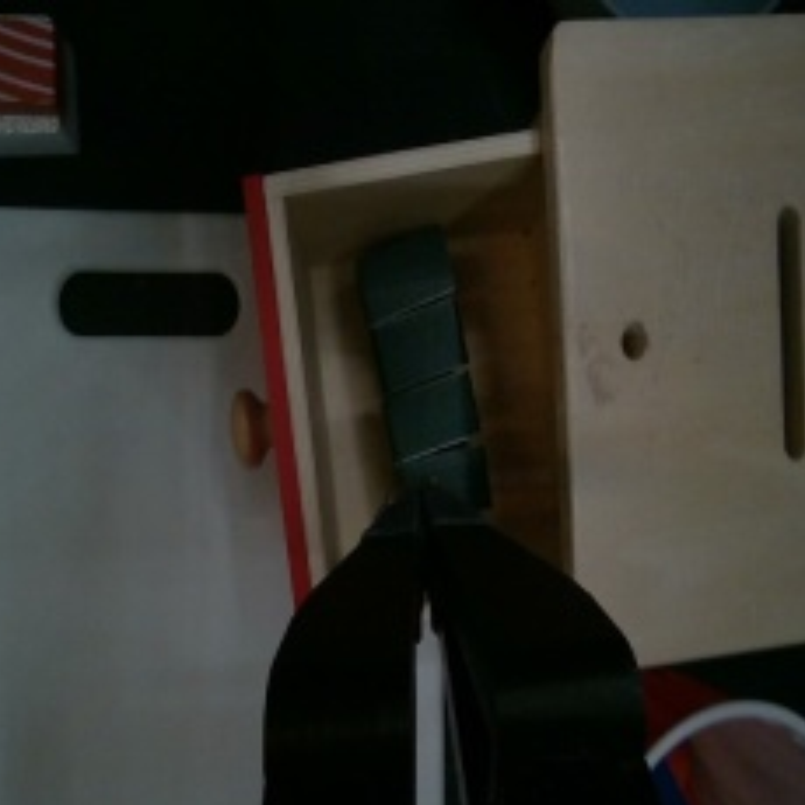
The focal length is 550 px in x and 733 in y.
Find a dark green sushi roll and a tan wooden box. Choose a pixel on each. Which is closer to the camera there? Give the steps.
Dark green sushi roll: at (425, 334), depth ≈ 22.8 cm
Tan wooden box: at (694, 316), depth ≈ 17.7 cm
Compare the depths: 17.7 < 22.8
Closer: tan wooden box
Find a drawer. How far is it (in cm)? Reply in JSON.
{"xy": [523, 386], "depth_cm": 27.5}
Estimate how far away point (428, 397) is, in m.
0.23
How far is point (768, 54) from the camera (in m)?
0.18
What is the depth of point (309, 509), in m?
0.18
